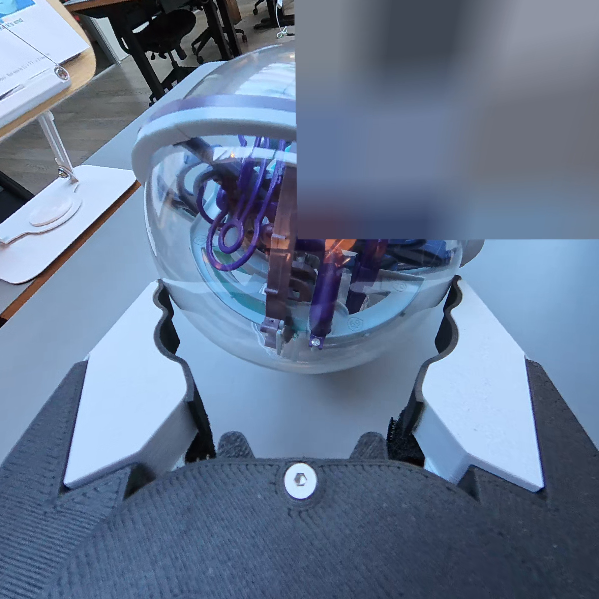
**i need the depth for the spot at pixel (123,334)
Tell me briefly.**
The camera is separated from the spot at pixel (123,334) by 0.092 metres.

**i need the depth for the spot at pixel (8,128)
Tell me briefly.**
The camera is separated from the spot at pixel (8,128) by 0.292 metres.

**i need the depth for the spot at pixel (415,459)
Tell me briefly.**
The camera is separated from the spot at pixel (415,459) by 0.177 metres.

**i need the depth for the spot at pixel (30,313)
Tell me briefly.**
The camera is separated from the spot at pixel (30,313) by 0.321 metres.

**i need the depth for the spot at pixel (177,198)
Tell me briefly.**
The camera is separated from the spot at pixel (177,198) by 0.104 metres.

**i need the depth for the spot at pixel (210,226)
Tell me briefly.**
The camera is separated from the spot at pixel (210,226) by 0.104 metres.

